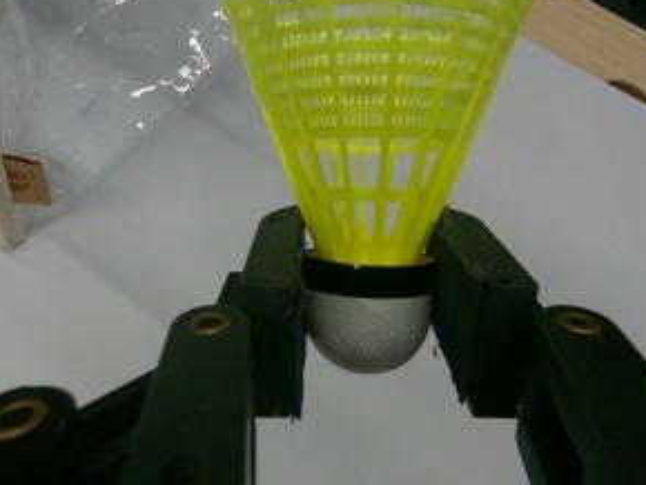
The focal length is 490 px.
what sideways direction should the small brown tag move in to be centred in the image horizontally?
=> right
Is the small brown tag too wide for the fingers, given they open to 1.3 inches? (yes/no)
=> no
